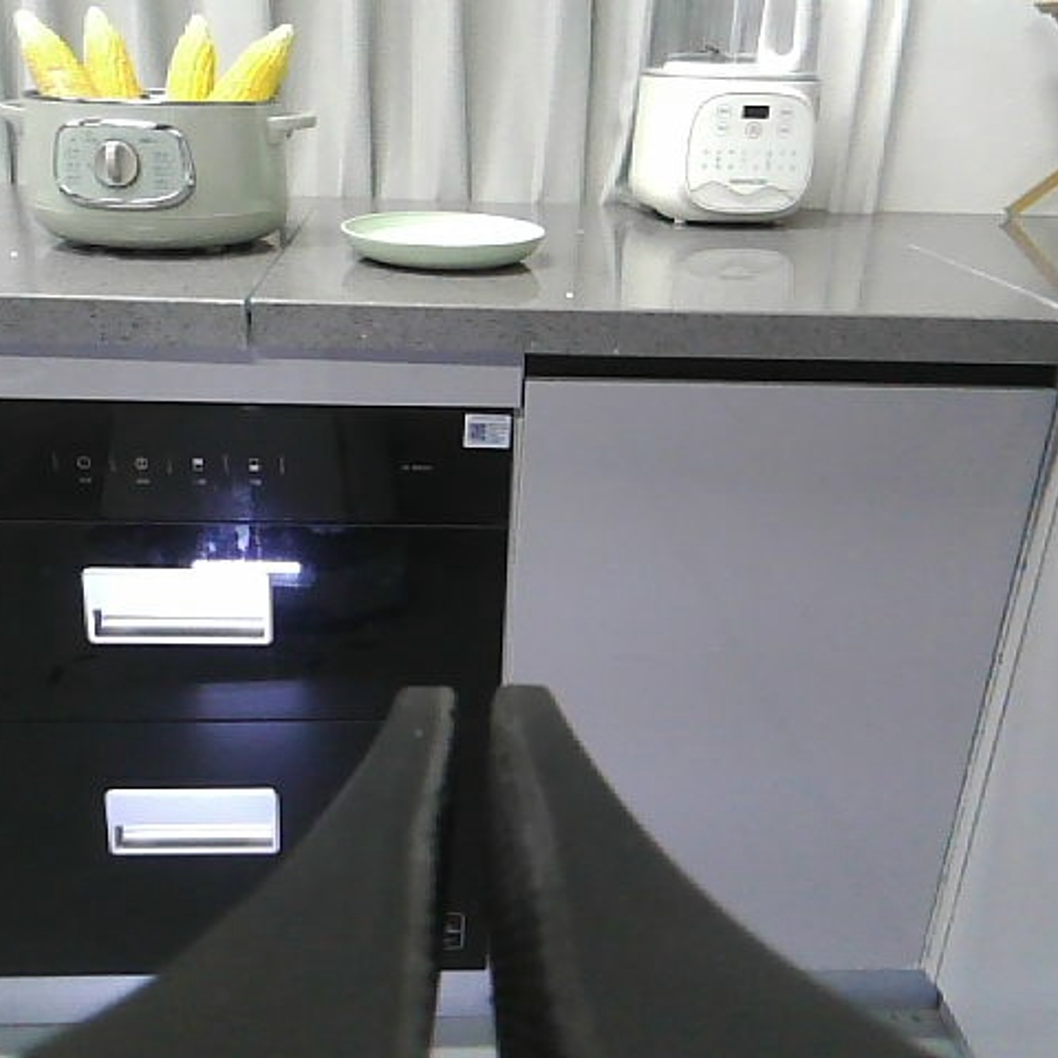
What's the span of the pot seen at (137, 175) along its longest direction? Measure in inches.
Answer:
9.5 inches
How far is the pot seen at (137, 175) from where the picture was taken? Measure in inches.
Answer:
37.9 inches
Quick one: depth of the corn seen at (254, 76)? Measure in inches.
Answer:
41.3 inches
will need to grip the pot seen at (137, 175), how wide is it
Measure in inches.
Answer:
5.0 inches
